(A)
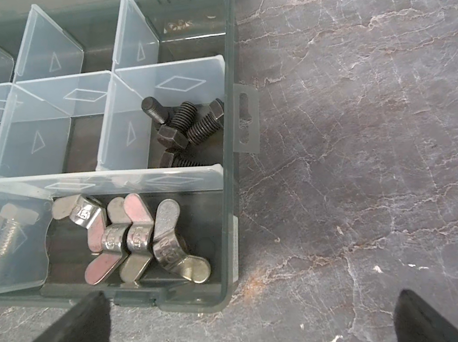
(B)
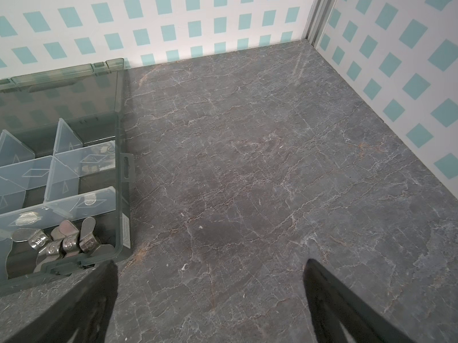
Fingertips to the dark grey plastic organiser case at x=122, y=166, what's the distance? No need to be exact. 190 mm
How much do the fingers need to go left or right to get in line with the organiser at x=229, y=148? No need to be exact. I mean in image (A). 11 mm left
